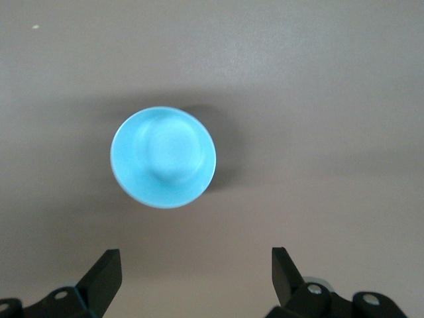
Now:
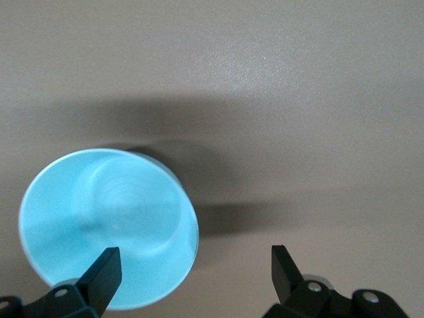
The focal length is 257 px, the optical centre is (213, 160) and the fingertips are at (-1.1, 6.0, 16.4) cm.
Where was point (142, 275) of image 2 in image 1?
[179, 191]
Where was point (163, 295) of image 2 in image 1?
[189, 200]
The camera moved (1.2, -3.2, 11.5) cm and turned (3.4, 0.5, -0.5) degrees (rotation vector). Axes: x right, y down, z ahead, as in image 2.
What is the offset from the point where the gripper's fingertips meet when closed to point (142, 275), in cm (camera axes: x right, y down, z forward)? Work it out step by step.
Match in image 1: (179, 191)
Lens distortion: small
Corrected for the turn = (179, 191) rotated by (-3.4, -0.5, 0.5) degrees = (176, 206)
Shift in y = 206 - 275 = -69 px
Pixels from centre = 206 - 160 = 46 px
Depth = (focal length * move down - pixels from centre * move ahead) / shift = (257 * (-3.2) - 46 * 11.5) / (-69) = (-822.4 - 529) / (-69) = -1351.4 / (-69) = 19.6 cm
Right of the camera ~ -5.5 cm
Down from the camera ~ 8.9 cm
Offset = (right, down, depth) - fingertips = (-5.5, 8.9, 19.6) - (-1.1, 6.0, 16.4) = (-4.4, 2.9, 3.2) cm
Between the fingers? no
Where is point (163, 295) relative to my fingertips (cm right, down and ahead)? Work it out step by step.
Match in image 1: (189, 200)
Lens distortion: small
Corrected for the turn = (189, 200) rotated by (-3.4, -0.5, 0.5) degrees = (186, 216)
Shift in y = 216 - 295 = -79 px
Pixels from centre = 216 - 160 = 56 px
Depth = (focal length * move down - pixels from centre * move ahead) / shift = (257 * (-3.2) - 56 * 11.5) / (-79) = (-822.4 - 644) / (-79) = -1466.4 / (-79) = 18.6 cm
Right of the camera ~ -3.7 cm
Down from the camera ~ 9.9 cm
Offset = (right, down, depth) - fingertips = (-3.7, 9.9, 18.6) - (-1.1, 6.0, 16.4) = (-2.6, 3.9, 2.2) cm
Between the fingers? no
